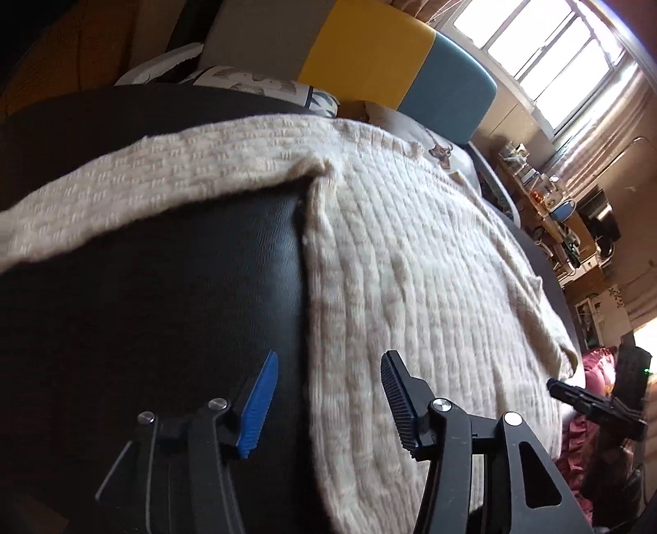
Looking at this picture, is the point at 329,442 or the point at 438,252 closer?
the point at 329,442

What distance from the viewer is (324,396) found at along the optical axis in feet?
0.457

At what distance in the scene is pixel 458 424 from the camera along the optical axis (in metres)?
0.064

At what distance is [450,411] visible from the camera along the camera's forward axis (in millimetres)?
70

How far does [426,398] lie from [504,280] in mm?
322

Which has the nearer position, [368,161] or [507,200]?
[368,161]

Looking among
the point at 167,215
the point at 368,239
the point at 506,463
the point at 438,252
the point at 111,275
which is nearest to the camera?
the point at 506,463

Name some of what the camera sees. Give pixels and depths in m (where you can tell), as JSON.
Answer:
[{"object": "cluttered shelf", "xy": [554, 197]}, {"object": "cream knitted sweater", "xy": [411, 255], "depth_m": 0.219}, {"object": "window", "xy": [554, 54]}]

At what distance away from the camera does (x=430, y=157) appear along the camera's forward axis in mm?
706

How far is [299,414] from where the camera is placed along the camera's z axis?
0.137 metres

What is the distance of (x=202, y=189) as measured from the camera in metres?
0.168

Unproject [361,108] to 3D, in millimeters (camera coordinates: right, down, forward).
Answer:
(123, -655, 747)

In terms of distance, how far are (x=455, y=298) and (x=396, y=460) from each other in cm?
15.8

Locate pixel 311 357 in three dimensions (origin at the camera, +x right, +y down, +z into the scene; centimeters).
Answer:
(-1.0, 4.3, 15.2)

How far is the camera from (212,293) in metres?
0.152

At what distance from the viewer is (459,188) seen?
0.393m

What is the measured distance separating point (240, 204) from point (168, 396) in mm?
153

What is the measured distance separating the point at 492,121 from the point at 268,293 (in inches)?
62.40
